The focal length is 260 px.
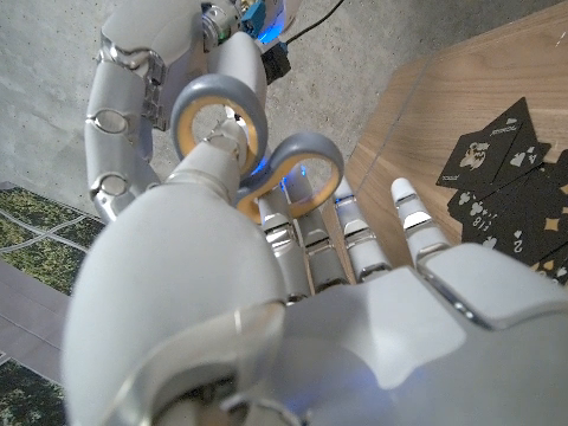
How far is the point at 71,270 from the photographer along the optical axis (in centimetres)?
64.0

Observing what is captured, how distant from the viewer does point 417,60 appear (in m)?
0.590

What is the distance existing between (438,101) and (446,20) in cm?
43.8

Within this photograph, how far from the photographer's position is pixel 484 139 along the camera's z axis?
0.287 m

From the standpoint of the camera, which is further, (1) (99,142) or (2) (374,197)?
(2) (374,197)

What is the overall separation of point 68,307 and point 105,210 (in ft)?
2.006

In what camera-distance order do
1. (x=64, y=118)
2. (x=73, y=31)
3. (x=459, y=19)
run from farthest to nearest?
1. (x=64, y=118)
2. (x=73, y=31)
3. (x=459, y=19)

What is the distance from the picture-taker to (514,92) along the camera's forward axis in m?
0.274

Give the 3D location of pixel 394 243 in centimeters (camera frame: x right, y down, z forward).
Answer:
(16.4, 4.1, 38.0)

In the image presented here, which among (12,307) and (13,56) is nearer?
(12,307)

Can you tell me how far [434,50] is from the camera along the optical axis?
712 mm

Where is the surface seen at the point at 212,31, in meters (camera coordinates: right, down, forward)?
(-0.050, -0.118, 0.192)

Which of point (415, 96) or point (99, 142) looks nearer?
point (99, 142)

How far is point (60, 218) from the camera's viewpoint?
76.7 cm

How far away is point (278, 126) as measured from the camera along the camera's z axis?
0.798 metres

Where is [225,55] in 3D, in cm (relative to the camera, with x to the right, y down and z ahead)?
(-4.0, -10.1, 18.8)

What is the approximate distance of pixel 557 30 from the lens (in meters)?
0.253

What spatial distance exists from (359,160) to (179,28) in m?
0.595

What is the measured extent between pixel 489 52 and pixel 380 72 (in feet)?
1.397

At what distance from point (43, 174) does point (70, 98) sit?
0.257 meters

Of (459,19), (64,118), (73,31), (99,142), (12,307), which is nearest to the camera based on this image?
(99,142)

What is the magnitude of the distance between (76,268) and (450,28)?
1101mm

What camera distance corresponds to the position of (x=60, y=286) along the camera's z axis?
59.8 cm
